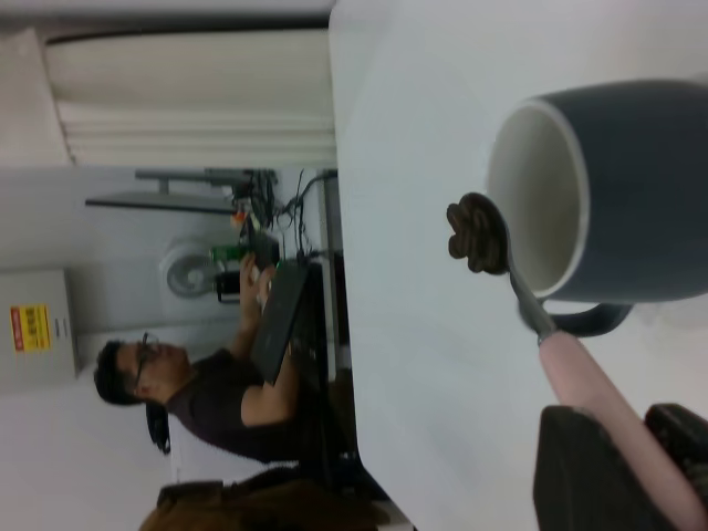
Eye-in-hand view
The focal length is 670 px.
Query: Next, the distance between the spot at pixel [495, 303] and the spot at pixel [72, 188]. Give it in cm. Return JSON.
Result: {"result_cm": 207.7}
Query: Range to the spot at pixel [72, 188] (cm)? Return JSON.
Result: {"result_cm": 226.4}
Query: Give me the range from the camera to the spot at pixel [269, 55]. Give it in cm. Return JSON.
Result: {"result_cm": 82.2}
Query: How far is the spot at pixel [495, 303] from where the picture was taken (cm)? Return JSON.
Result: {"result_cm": 48.2}
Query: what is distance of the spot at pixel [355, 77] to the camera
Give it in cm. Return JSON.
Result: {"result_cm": 75.0}
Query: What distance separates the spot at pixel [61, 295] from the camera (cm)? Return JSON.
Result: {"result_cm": 223.9}
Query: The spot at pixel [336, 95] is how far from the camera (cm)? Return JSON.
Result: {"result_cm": 82.4}
